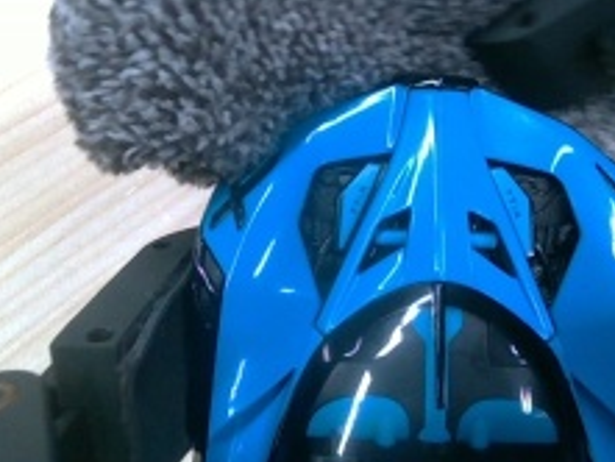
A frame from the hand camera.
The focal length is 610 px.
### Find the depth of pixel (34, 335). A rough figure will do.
0.19 m

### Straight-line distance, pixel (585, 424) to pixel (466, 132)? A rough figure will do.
0.04 m

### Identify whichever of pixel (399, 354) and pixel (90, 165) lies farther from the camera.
pixel (90, 165)

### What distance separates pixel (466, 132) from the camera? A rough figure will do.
0.07 m

